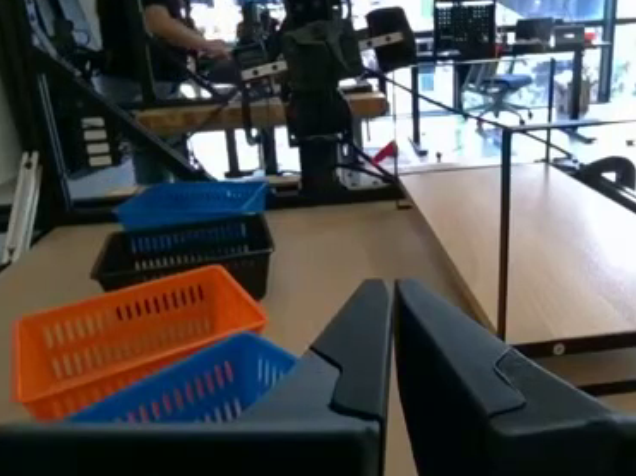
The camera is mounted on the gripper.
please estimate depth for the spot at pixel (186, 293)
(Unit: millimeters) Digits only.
443
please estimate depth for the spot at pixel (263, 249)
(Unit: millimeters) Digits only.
547
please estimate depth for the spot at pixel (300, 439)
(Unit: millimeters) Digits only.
36
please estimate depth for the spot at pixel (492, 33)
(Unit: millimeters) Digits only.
3102
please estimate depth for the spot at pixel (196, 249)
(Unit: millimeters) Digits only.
590
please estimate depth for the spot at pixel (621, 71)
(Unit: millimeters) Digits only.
3156
